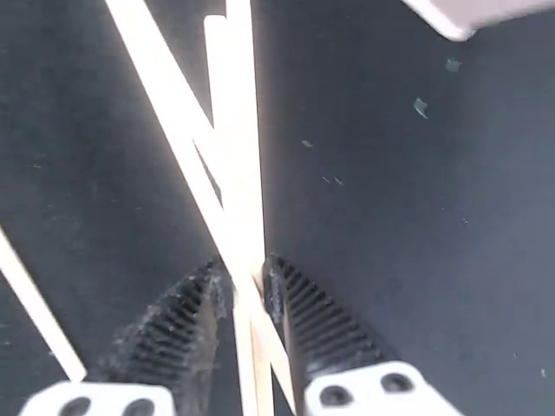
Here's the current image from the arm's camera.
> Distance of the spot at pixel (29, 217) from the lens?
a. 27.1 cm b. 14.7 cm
b
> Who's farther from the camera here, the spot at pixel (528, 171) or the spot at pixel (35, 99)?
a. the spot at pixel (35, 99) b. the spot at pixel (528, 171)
b
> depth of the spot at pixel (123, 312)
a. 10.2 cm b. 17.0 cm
b
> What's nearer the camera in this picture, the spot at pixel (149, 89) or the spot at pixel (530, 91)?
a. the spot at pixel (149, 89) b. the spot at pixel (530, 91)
a
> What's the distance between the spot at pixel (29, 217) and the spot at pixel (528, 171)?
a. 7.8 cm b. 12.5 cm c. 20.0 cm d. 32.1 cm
d
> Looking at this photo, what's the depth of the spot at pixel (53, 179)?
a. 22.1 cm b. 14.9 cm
b
